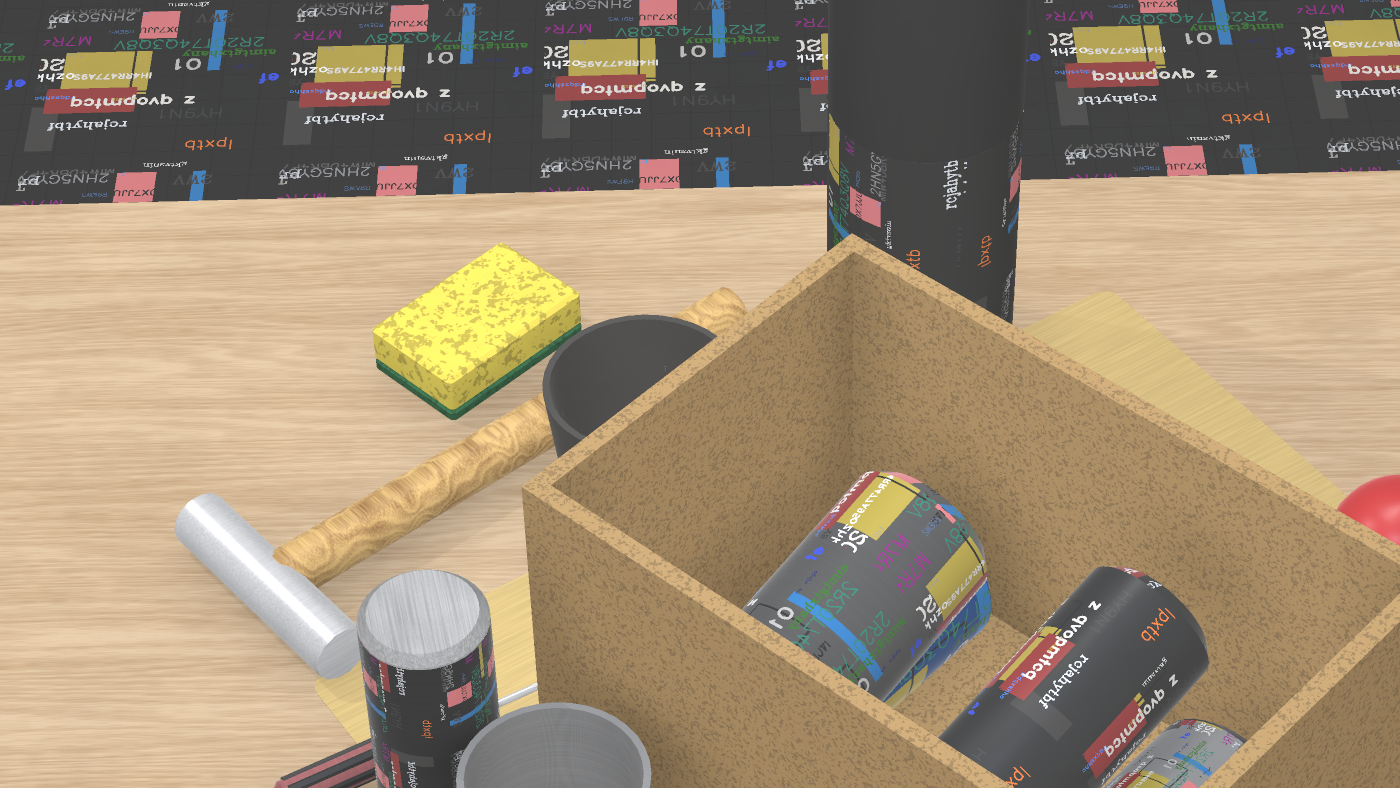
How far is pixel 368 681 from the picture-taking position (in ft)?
4.64

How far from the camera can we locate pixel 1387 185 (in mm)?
1783

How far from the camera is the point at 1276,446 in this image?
1651 millimetres

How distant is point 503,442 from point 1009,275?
0.805 feet

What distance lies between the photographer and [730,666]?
1366 mm

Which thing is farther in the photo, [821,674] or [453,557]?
[453,557]

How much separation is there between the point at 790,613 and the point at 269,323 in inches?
16.68

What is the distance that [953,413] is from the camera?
1513 millimetres

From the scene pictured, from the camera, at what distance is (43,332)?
1726 mm

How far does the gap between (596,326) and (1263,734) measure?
15.22 inches

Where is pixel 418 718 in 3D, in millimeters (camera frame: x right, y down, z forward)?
(-111, 129, 1410)

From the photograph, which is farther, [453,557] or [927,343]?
[453,557]

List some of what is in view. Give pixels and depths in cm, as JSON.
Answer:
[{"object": "jar", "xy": [875, 580], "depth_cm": 140.9}, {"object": "sponge", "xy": [477, 331], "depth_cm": 168.0}]

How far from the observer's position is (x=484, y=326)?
66.25 inches

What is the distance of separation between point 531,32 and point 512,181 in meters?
0.21

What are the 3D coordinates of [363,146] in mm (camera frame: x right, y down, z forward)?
(-298, -219, 3151)

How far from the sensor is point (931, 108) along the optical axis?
1542 mm

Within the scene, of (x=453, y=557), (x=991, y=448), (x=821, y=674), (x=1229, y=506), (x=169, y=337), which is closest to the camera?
(x=821, y=674)
